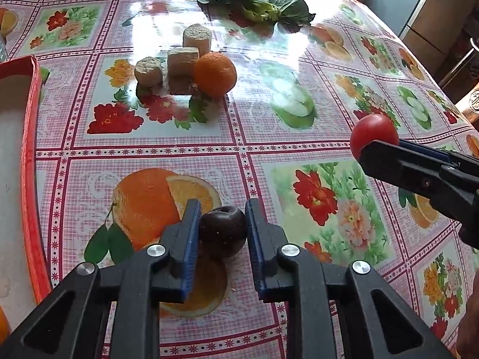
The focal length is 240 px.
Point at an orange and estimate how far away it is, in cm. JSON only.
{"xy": [214, 73], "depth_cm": 17.1}
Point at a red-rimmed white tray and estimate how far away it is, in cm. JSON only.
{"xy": [30, 138], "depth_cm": 11.2}
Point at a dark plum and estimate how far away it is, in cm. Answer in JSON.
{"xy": [223, 229], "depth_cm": 10.6}
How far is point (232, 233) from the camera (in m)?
0.11
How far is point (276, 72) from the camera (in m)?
0.23
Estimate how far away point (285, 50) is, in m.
0.26
